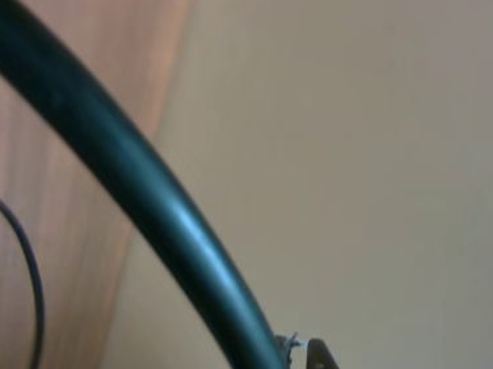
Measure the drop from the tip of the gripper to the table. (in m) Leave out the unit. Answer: 0.435
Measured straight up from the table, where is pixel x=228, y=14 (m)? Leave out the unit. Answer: 0.069
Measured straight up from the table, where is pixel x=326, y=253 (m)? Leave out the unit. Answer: 0.336
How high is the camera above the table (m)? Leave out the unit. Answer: 0.445
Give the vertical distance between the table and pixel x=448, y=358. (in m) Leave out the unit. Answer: 0.545
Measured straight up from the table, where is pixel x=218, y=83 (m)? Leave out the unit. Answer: 0.086
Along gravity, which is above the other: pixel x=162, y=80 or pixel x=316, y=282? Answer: pixel x=316, y=282
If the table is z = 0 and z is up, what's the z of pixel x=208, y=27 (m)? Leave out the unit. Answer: 0.044
